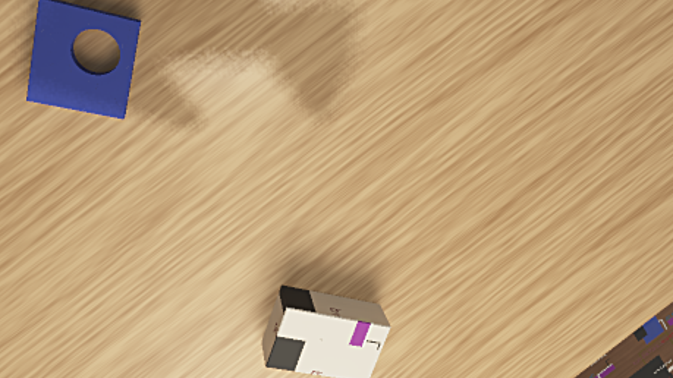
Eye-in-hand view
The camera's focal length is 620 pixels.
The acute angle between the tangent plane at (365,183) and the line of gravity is 90°.
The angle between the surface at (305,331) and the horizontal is 0°.
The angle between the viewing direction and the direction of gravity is 24°.
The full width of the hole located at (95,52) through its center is 2.8 centimeters.
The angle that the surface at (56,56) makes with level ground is 0°.
